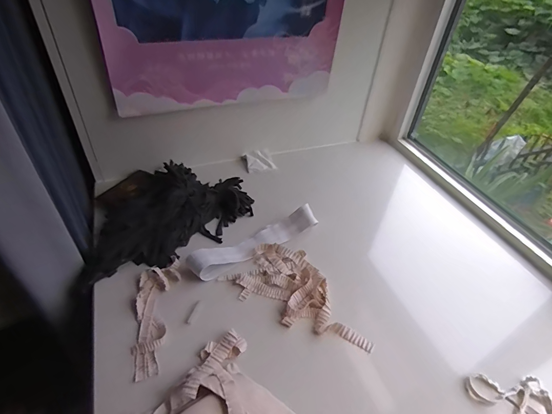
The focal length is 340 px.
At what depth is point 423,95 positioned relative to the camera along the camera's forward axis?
966 millimetres

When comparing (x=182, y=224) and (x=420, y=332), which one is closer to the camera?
(x=182, y=224)

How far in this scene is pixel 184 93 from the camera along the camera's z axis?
771 mm

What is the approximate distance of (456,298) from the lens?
1.288 meters

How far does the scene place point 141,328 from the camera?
1.851 feet

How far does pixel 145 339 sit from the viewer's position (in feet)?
1.805

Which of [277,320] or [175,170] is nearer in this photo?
[277,320]

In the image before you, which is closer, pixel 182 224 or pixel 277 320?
pixel 277 320

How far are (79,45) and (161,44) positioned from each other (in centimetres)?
22.7

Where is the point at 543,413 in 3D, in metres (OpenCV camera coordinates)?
(0.403, 0.312, 0.507)

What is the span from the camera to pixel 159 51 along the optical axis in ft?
2.288

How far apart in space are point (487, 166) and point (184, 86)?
2.280 meters

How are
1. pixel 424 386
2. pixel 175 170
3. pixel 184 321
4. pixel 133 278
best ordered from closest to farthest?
pixel 184 321 < pixel 133 278 < pixel 175 170 < pixel 424 386

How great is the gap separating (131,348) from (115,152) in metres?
0.457

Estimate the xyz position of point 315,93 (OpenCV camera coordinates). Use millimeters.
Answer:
(103, -297, 880)

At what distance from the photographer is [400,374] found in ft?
4.474

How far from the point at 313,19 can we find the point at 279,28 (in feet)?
0.268

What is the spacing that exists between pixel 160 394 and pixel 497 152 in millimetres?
2713

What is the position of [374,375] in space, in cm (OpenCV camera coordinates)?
(41.4, 71.2, 141.5)

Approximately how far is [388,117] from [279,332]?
2.567ft

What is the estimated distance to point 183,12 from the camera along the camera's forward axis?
665mm

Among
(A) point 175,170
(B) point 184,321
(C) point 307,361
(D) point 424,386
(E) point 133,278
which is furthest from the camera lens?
(C) point 307,361

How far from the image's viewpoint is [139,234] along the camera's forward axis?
2.235 feet
